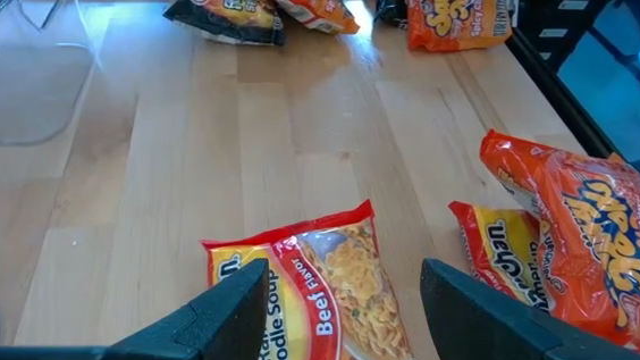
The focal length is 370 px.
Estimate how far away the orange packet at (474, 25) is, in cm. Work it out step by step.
Real span ~ 11.9 cm
Edges: (409, 25), (510, 25)
Span in the image = 510 - 409 = 101 px
Depth = focal length * real span / span in the image = 370 * 11.9 / 101 = 43.6 cm
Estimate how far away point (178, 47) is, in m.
0.395
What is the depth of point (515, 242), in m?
0.250
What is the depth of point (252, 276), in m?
0.091
